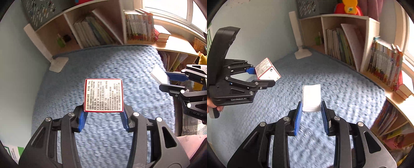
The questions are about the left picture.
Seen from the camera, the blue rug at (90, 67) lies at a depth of 36.5 centimetres.
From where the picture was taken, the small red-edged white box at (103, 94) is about 8.7 centimetres away.
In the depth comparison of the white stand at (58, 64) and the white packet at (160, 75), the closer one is the white packet.
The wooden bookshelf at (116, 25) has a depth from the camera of 36.2 centimetres.
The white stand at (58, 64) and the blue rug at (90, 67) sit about 23.7 centimetres from each other.
